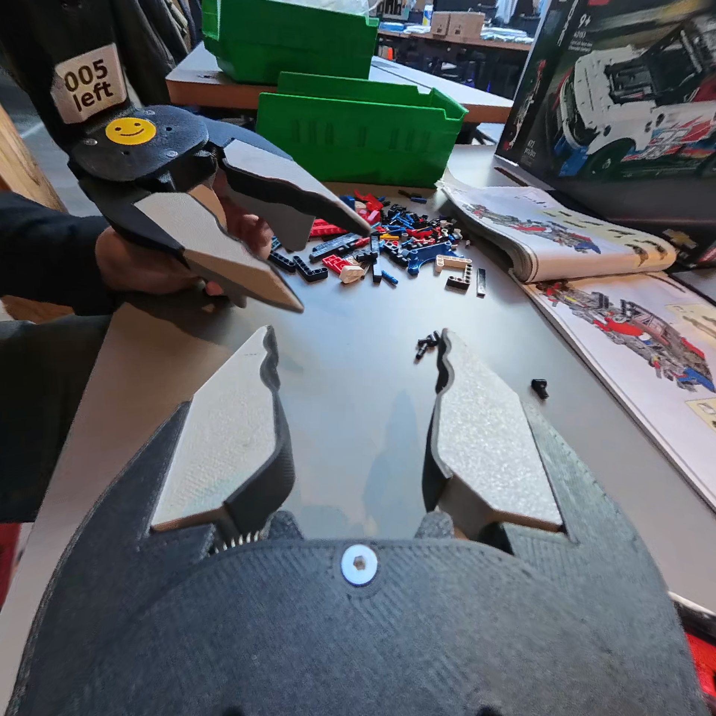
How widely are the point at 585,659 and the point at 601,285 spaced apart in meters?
0.39

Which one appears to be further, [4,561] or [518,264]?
[518,264]

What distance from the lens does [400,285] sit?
30.8 cm

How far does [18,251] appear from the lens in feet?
0.74

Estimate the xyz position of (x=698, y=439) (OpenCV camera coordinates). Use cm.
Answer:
(23.5, 5.6, 20.7)

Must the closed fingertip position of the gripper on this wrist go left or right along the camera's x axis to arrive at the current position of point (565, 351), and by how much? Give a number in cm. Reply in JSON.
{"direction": "right", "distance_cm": 18.0}

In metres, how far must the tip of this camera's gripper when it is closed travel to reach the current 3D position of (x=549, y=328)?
0.22

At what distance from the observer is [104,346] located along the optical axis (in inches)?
8.88

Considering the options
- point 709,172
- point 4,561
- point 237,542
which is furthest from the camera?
point 709,172

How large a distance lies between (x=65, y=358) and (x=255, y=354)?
0.33m

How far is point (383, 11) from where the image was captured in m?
4.64

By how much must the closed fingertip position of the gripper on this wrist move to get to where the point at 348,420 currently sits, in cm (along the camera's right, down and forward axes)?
(-0.6, 5.6, 4.8)

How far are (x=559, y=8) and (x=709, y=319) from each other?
559 mm

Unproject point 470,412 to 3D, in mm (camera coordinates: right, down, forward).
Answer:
(32, 16, 86)

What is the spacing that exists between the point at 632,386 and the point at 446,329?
20.8 cm

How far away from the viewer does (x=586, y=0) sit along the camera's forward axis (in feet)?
1.48

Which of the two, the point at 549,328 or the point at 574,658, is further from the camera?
the point at 549,328

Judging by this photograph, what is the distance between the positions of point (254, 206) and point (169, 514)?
200 millimetres

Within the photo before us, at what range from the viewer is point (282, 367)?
0.23m

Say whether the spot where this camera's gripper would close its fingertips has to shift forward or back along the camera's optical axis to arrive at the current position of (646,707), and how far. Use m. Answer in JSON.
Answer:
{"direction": "back", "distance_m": 0.116}

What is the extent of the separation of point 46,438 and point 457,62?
3663 millimetres

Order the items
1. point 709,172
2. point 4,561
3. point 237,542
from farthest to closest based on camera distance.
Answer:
point 709,172, point 4,561, point 237,542

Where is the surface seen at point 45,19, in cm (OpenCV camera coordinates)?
(-12.9, -14.0, 12.4)

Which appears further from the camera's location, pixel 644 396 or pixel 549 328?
pixel 549 328

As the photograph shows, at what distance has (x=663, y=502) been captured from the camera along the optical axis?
0.590 feet

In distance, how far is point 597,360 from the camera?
25.2 centimetres

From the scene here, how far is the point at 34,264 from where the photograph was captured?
0.23 metres
